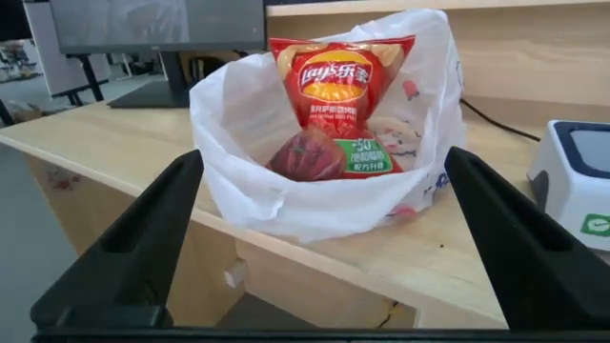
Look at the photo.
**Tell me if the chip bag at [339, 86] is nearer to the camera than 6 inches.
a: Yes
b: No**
b

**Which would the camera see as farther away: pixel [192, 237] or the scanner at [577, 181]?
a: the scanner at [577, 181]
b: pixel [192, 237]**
b

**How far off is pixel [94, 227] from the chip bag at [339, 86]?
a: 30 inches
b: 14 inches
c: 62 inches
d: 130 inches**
a

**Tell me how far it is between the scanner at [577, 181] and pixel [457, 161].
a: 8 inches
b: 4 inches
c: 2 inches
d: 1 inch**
a

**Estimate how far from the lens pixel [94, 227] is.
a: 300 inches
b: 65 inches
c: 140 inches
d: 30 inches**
d

